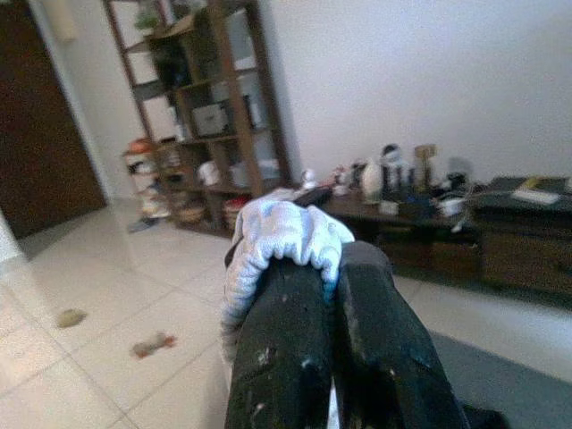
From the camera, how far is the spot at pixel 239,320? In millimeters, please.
80 mm
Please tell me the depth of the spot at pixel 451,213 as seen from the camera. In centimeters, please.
115.5 cm
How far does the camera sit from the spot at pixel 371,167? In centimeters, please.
133.1 cm
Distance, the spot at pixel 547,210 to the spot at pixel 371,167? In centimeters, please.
55.8 cm
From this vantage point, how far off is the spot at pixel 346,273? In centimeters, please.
7.6 cm
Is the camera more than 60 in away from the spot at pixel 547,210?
nope
